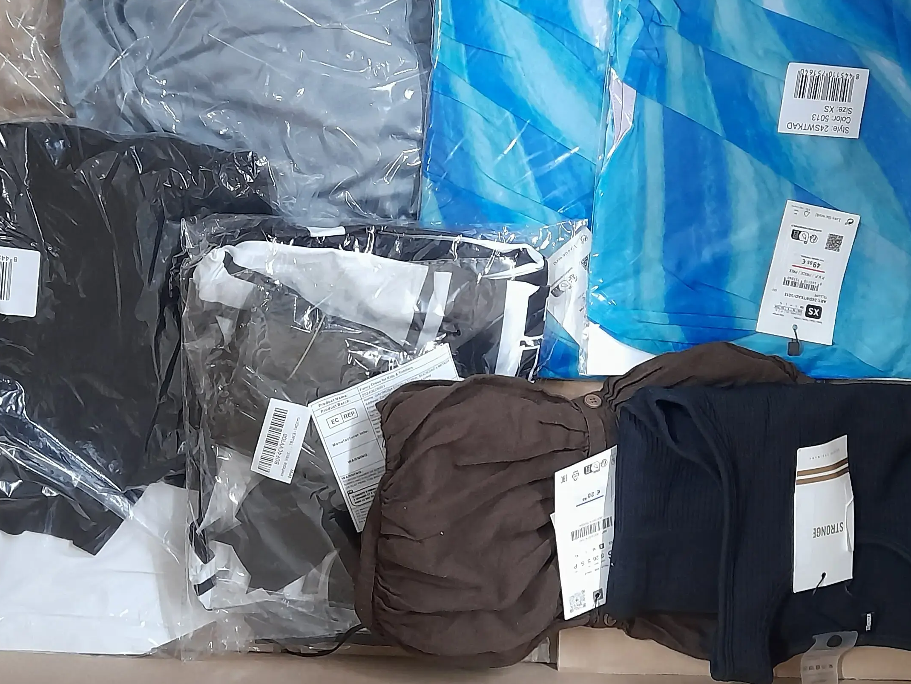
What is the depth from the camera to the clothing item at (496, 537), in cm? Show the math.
Edge pixels: (381, 433), (802, 379)
Physical span parallel to the image plane ~ 28.4 cm
Span in the image = sqrt((802 - 381)**2 + (433 - 379)**2) = 424 px
Focal length ~ 1230 px
Depth = focal length * physical span / span in the image = 1230 * 28.4 / 424 = 82.4 cm
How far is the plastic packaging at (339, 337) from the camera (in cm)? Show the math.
Edge pixels: (336, 225), (336, 644)
Physical span parallel to the image plane ~ 28.0 cm
Span in the image = 644 - 225 = 419 px
Depth = focal length * physical span / span in the image = 1230 * 28.0 / 419 = 82.2 cm
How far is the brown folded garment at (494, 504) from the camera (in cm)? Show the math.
Edge pixels: (720, 342), (422, 654)
Physical span parallel to the image plane ~ 28.9 cm
Span in the image = sqrt((720 - 422)**2 + (654 - 342)**2) = 431 px
Depth = focal length * physical span / span in the image = 1230 * 28.9 / 431 = 82.5 cm
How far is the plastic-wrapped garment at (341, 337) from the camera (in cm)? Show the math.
Edge pixels: (338, 226), (338, 641)
Physical span parallel to the image plane ~ 27.8 cm
Span in the image = 641 - 226 = 415 px
Depth = focal length * physical span / span in the image = 1230 * 27.8 / 415 = 82.4 cm
